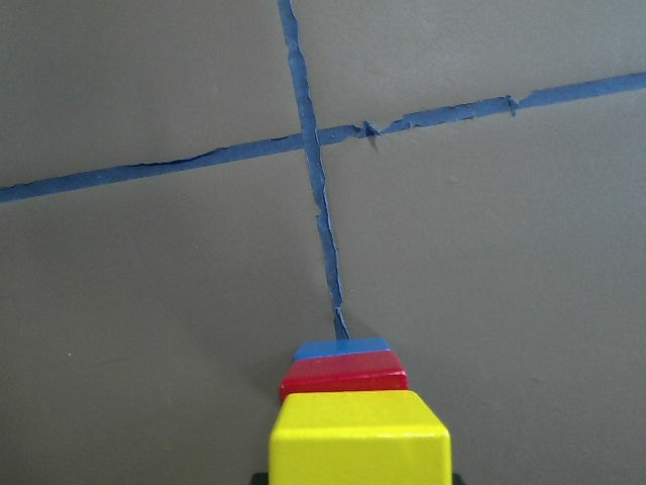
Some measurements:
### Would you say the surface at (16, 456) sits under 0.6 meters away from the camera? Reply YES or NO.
YES

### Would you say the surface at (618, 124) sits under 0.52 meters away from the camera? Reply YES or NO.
YES

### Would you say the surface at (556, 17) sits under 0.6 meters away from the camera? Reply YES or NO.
YES

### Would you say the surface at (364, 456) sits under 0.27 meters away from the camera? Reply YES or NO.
YES

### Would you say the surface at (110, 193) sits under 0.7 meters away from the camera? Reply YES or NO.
YES

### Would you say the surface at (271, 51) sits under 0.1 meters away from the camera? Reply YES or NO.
NO

